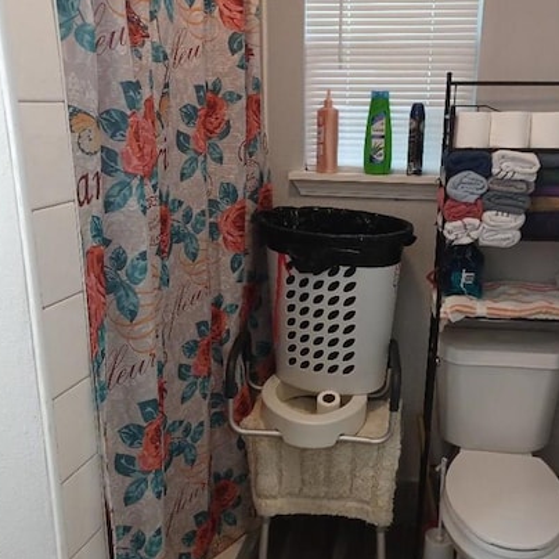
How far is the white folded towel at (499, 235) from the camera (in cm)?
168.4
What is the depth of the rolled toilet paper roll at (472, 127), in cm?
171.1
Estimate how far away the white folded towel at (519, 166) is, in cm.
163.7
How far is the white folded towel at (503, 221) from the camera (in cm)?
166.7
